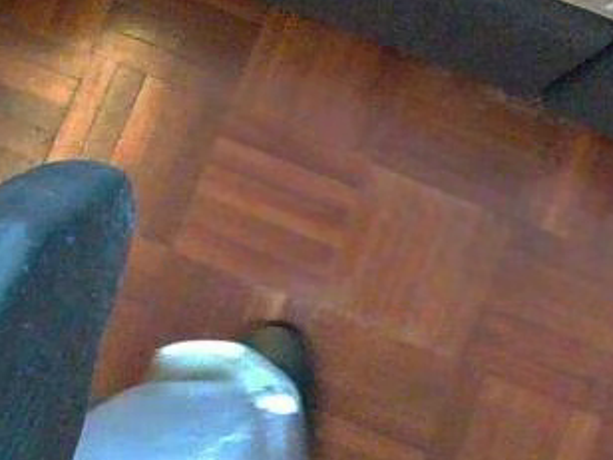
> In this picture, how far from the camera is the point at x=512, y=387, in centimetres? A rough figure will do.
67 cm
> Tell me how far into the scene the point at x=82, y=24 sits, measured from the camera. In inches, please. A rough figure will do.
27 in
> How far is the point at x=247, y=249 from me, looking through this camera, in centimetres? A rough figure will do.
68 cm
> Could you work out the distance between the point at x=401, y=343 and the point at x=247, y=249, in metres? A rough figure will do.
0.15 m
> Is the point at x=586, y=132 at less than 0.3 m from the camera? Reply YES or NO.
NO
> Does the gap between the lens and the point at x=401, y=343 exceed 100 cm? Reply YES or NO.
NO
